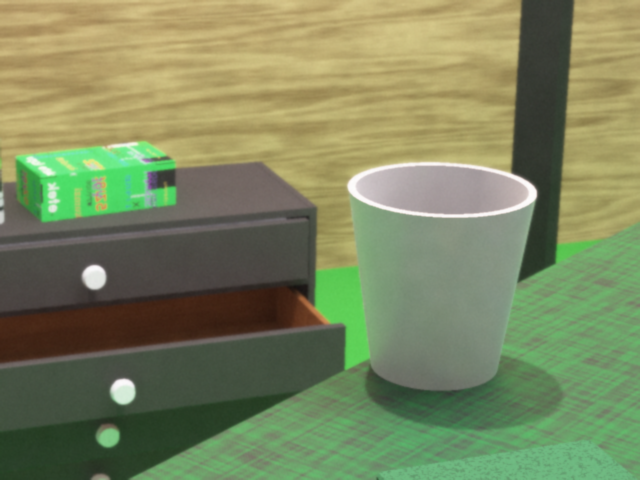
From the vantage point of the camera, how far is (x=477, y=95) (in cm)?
313.8

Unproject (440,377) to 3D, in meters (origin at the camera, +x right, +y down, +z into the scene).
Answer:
(0.054, 0.062, 0.707)

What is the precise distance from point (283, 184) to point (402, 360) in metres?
1.36

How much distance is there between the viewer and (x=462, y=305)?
69.2cm

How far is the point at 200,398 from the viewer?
1828 millimetres

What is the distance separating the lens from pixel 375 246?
0.69 metres

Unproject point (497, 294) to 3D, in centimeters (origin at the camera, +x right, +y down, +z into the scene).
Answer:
(7.9, 2.4, 69.9)

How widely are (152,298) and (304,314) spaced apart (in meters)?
0.19

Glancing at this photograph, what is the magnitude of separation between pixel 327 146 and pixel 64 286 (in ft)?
4.11

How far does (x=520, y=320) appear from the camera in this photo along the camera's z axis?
79.5 centimetres

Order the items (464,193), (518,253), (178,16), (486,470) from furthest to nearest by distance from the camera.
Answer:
(178,16)
(464,193)
(518,253)
(486,470)

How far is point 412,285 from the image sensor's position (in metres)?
0.69

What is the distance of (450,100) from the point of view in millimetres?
3119

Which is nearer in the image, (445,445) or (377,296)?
(445,445)

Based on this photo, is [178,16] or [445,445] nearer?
[445,445]

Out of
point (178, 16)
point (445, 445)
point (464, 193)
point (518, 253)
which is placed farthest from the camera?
point (178, 16)

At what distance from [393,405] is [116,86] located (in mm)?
2237

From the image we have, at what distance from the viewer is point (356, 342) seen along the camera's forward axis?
277.3 centimetres

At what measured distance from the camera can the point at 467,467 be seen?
1.877ft

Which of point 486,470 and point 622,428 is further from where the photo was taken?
point 622,428

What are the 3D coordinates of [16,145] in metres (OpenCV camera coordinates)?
(-0.548, -0.171, 2.833)

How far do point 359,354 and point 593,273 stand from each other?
186.6cm

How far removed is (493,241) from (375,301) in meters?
0.06
